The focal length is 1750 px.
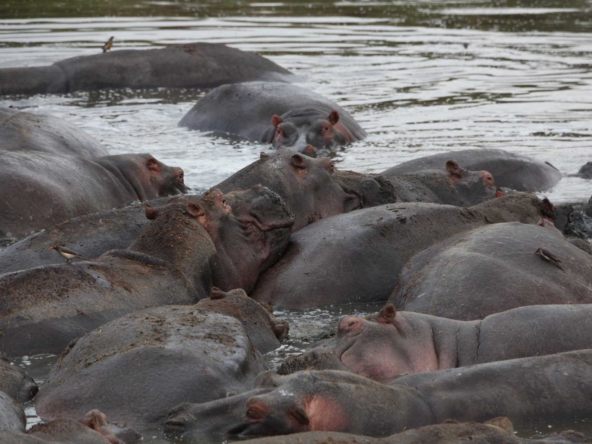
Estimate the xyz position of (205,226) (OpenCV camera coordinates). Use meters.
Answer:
(-0.61, 0.03, 11.83)

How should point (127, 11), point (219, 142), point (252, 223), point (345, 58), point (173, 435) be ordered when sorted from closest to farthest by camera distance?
point (173, 435) < point (252, 223) < point (219, 142) < point (345, 58) < point (127, 11)

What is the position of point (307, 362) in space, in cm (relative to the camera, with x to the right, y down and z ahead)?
(5, 65, 805)

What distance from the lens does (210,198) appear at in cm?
1217

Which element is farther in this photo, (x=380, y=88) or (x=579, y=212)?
(x=380, y=88)

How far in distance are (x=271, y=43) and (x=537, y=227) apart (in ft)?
96.2

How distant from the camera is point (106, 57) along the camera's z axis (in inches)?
1216

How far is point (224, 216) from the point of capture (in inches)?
475

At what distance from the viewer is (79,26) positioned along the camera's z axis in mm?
46539

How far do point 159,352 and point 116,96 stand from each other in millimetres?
22143

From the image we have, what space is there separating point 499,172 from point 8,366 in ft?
35.3

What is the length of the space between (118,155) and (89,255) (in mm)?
6092

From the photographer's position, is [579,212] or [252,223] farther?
[579,212]

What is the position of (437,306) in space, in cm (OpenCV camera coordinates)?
(82, 49, 1015)

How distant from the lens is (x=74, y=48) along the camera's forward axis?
38.8 metres

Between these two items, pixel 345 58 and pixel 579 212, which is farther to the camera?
pixel 345 58

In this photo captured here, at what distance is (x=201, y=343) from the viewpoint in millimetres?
8370

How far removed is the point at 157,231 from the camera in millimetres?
11373

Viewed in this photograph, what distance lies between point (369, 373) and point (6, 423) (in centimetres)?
207

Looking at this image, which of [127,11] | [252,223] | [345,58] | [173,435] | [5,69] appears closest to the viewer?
[173,435]

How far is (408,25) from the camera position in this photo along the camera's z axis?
1887 inches

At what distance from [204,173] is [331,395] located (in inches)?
522

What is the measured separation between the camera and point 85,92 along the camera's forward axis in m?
30.7
